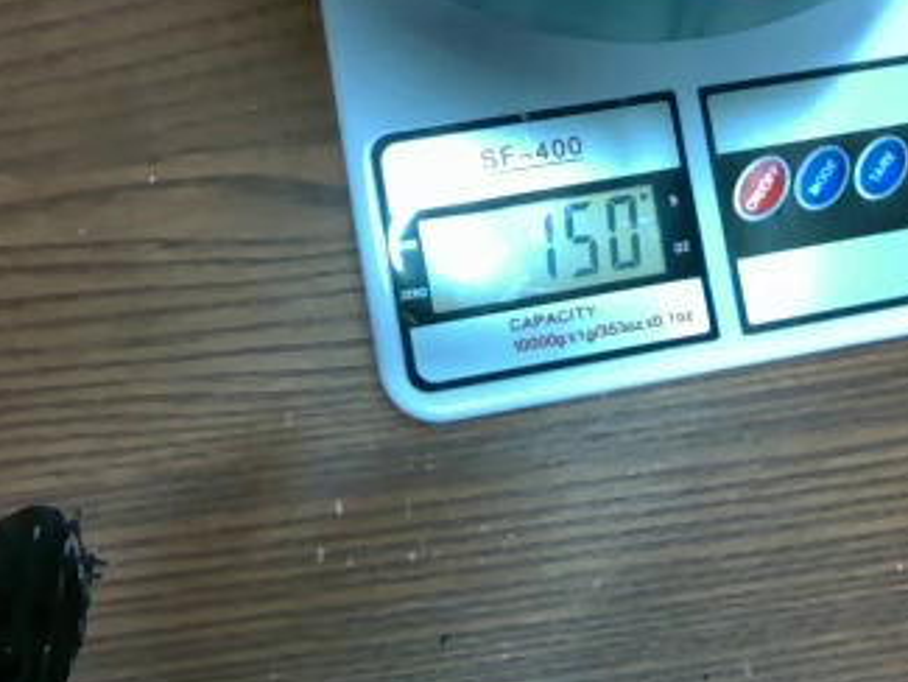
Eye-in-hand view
Current distance from fingertips to the scale seen at (859, 283), in centimeters? A rough figure will do. Leave out the unit.
Answer:
13
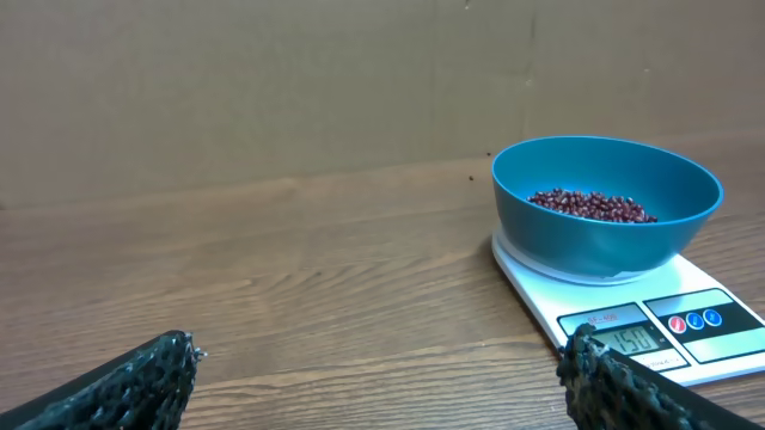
Current distance from fingertips to the bowl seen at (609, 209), in centimeters? A rough figure will do. Leave out the unit.
Answer:
35
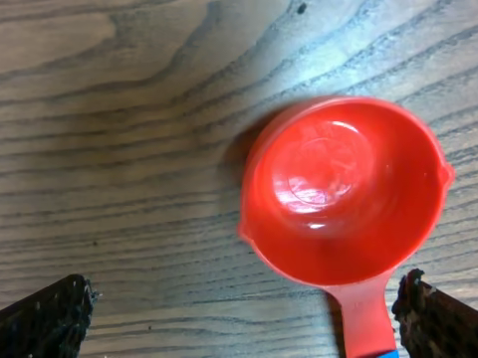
Current distance from fingertips to the scoop seen at (343, 189), in centimeters? A rough figure will do. Leave out the unit.
Answer:
6
